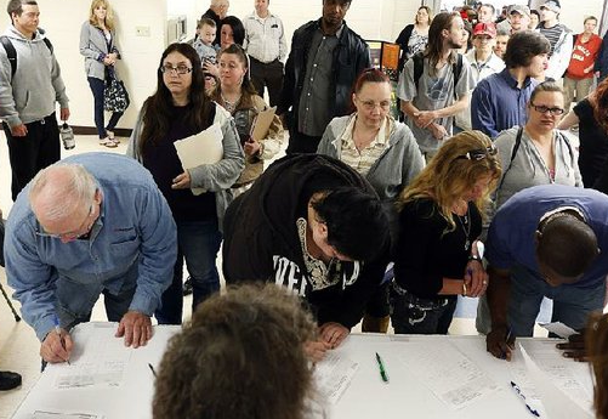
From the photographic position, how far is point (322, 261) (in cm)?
182

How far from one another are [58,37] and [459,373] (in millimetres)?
6063

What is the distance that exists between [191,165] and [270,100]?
4612 millimetres

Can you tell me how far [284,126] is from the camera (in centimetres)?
438

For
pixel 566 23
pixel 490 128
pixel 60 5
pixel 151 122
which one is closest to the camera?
pixel 151 122

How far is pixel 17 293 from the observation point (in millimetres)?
1929

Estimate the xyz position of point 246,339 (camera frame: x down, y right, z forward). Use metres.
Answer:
(0.19, -0.08, 0.82)

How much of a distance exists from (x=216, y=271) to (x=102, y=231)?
1020mm

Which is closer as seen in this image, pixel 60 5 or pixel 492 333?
pixel 492 333

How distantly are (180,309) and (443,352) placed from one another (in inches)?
51.5

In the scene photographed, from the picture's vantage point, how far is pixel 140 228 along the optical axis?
6.58 ft

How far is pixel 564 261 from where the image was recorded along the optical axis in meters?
1.63

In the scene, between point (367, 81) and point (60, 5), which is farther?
point (60, 5)

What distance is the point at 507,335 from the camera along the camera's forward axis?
1.86m

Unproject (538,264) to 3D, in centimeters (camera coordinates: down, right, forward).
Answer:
(18, 78, 184)

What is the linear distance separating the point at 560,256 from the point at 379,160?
1.23 metres

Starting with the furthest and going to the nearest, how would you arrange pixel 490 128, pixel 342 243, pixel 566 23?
pixel 566 23, pixel 490 128, pixel 342 243

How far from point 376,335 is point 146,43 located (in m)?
5.35

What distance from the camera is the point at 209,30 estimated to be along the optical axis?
5.53 m

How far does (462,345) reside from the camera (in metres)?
1.91

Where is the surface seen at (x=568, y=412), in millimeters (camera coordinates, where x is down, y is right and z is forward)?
(466, 610, 1281)

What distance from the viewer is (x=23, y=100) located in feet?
13.3

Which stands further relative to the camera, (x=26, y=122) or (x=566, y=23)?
(x=566, y=23)
